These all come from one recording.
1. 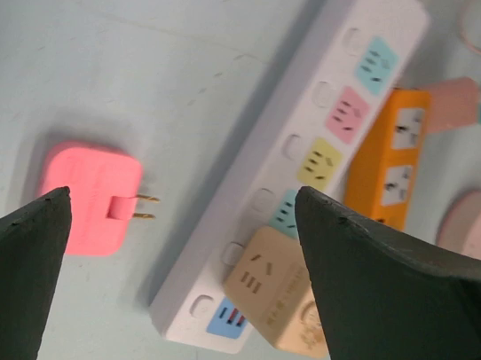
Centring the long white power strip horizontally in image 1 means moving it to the left.
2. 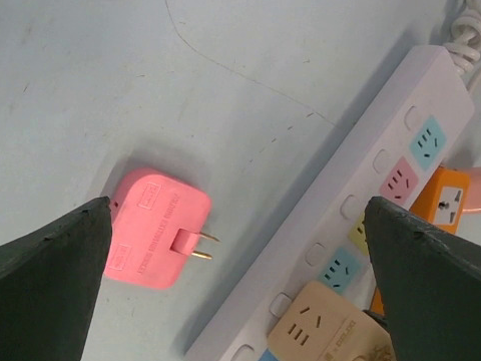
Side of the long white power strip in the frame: right.
